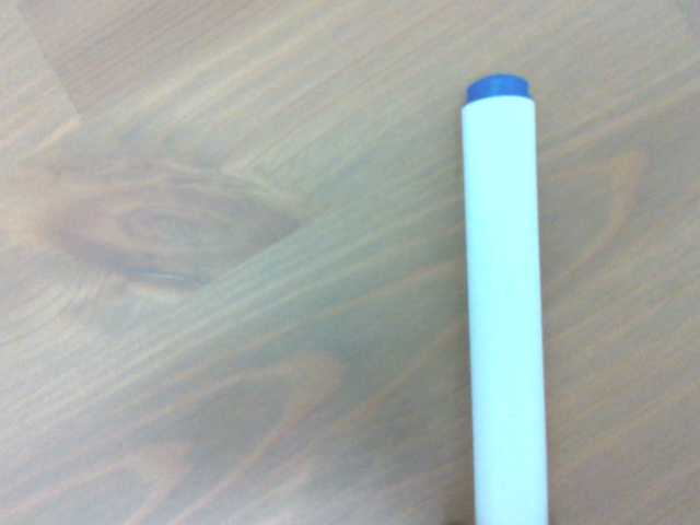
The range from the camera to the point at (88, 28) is 15.2 cm.
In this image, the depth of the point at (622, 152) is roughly 15.0 cm.
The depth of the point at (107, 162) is 14.9 cm.
